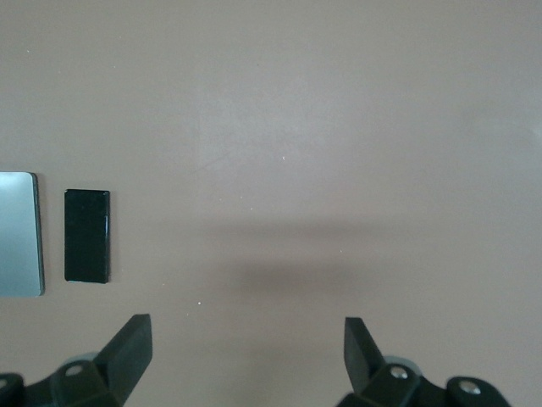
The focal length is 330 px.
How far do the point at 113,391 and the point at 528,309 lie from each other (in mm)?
673

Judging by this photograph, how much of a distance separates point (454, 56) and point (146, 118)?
0.503 meters

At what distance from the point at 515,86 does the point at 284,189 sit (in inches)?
15.85

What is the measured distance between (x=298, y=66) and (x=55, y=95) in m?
0.398

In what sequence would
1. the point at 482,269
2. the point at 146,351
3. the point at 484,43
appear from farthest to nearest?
1. the point at 482,269
2. the point at 484,43
3. the point at 146,351

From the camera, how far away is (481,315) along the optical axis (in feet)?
1.834

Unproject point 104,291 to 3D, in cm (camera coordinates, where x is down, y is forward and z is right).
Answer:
(15.0, 56.4, -29.2)

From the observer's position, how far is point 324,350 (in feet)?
1.867

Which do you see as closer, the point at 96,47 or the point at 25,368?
the point at 96,47

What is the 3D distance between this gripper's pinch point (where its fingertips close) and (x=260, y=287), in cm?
40.3

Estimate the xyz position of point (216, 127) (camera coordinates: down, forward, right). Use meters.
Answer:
(-0.125, 0.532, -0.092)

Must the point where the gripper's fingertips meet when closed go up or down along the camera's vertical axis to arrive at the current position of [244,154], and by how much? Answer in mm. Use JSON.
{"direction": "up", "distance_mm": 141}

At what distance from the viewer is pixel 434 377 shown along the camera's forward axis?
572 mm

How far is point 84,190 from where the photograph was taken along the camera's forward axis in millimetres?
539

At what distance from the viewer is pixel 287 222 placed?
0.547 metres

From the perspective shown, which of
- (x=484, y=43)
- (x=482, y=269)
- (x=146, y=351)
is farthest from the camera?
(x=482, y=269)

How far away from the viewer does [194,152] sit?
0.536 m

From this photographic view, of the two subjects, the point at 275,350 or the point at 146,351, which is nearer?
the point at 146,351

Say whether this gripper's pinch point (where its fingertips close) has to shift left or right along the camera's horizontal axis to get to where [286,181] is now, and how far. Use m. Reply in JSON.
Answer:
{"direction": "right", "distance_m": 0.033}

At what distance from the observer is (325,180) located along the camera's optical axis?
1.766 feet

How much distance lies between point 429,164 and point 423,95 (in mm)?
110

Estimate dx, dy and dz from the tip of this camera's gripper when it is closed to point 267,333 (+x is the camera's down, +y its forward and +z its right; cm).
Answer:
(16.4, 40.4, 0.0)

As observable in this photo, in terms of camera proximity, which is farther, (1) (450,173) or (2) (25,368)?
(2) (25,368)

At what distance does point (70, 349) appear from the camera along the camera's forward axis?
22.68 inches

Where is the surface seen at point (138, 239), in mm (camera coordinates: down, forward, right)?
(59, 553, -228)

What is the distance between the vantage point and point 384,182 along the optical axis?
537mm

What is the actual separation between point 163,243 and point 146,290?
88mm
